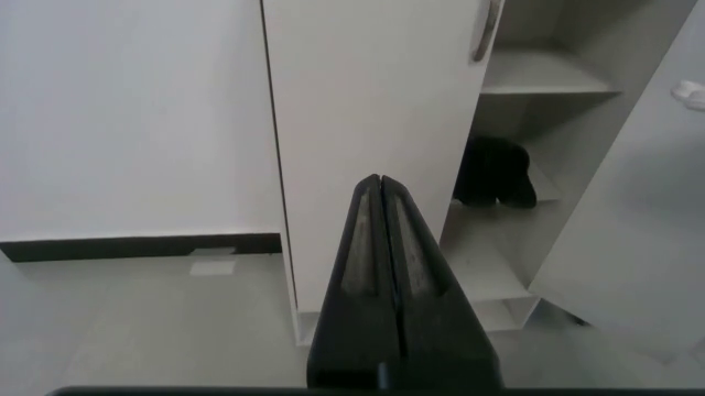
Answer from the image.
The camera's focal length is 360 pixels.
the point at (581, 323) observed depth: 83.1 centimeters
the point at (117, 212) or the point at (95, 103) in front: The point at (95, 103)
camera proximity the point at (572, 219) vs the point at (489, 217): The point at (572, 219)
